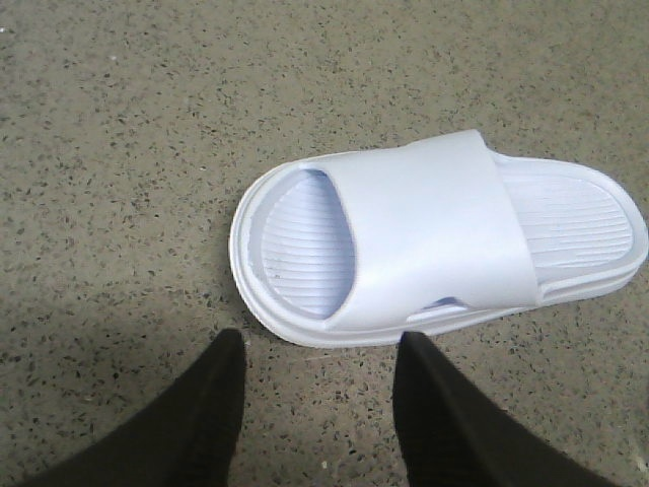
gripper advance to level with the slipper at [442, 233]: 10 centimetres
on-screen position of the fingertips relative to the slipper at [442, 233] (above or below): Below
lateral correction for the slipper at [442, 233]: Right
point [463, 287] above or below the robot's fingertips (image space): Above
